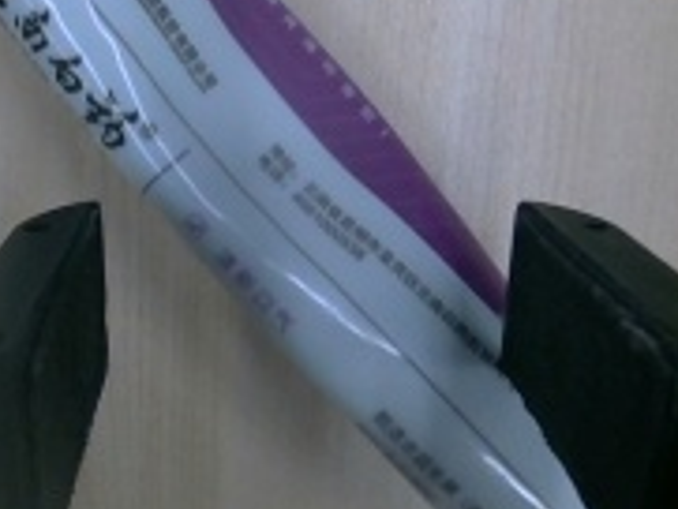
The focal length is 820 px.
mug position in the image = not in view
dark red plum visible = N
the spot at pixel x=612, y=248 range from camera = 8.8 cm
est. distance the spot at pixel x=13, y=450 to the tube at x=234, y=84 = 6.1 cm
